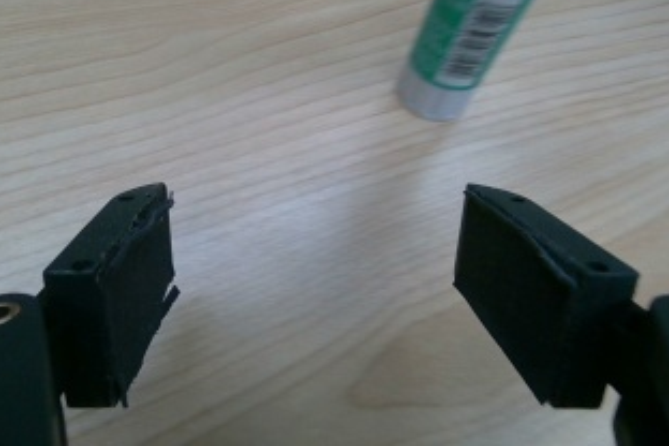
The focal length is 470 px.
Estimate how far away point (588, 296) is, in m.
0.065
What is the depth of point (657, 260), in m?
0.135
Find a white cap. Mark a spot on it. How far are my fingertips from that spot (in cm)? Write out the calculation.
Where the fingertips would meet: pixel (310, 219), depth: about 11.4 cm
White cap: pixel (436, 103), depth: about 15.0 cm
Ahead = object depth - fingertip depth = 15.0 - 11.4 = 3.6 cm
Right of the fingertips: about 4.4 cm
Down from the fingertips: about -3.5 cm
Total distance = sqrt(ahead^2 + right^2 + down^2) = sqrt(3.6^2 + 4.4^2 + (-3.5)^2) = 6.7 cm
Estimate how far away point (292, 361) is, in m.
0.113
